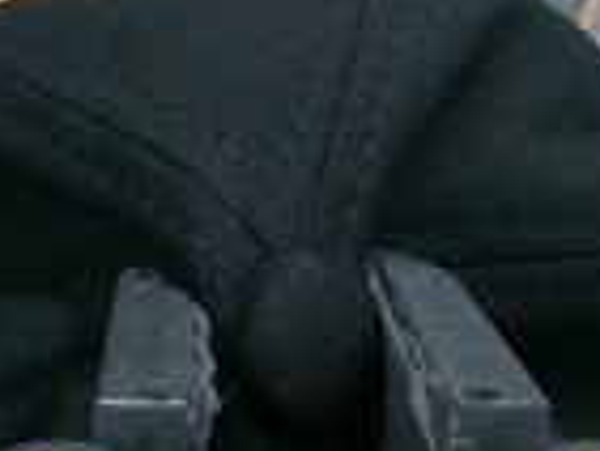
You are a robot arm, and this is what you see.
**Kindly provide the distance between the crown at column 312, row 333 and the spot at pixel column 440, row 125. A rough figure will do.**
About 4 centimetres

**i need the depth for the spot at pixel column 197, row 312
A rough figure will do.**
About 10 centimetres

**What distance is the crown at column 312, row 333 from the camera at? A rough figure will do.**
About 9 centimetres

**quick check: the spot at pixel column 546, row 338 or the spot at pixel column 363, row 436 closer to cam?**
The spot at pixel column 363, row 436

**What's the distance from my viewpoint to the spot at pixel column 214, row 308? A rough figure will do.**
About 10 centimetres

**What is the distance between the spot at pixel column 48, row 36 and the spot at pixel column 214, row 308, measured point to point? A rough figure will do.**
About 5 centimetres

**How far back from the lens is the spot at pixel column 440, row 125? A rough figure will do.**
About 12 centimetres

